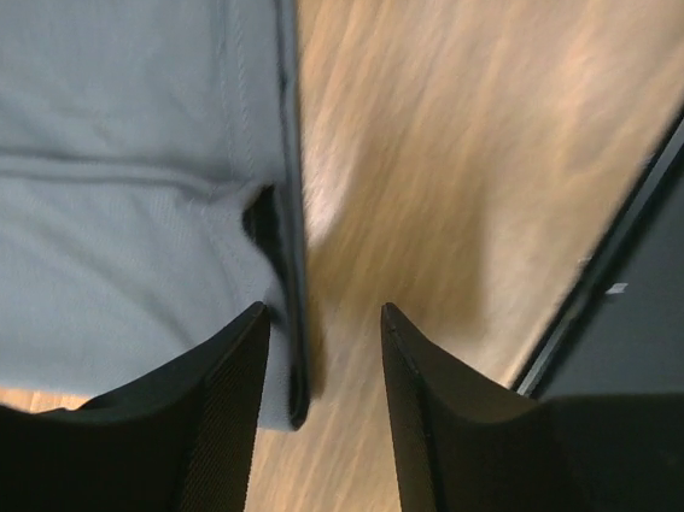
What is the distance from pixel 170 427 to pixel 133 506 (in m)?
0.010

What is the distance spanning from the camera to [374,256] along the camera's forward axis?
156mm

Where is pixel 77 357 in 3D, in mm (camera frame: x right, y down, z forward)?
(-109, 42, 194)

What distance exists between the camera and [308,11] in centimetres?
13.8

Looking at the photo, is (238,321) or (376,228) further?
(376,228)

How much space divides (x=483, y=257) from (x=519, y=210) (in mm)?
18

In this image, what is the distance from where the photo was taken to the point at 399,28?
13.4 centimetres

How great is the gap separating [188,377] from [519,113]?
0.112 metres

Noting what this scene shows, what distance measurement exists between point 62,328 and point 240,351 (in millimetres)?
125

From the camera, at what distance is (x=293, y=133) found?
148 mm

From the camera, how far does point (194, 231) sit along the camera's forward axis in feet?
0.537

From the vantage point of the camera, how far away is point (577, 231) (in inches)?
5.55

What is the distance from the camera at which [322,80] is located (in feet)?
0.468

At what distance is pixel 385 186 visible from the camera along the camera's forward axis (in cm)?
14.8

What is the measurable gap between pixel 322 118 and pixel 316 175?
0.058 ft

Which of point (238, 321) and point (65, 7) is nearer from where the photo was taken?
point (238, 321)

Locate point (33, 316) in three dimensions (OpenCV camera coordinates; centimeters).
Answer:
(-12.7, 2.5, 19.3)

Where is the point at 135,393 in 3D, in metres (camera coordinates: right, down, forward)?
(-0.035, 0.023, 0.080)

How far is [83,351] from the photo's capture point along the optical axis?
0.192 meters

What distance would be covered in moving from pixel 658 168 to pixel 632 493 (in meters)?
0.131

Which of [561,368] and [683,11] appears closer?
[683,11]
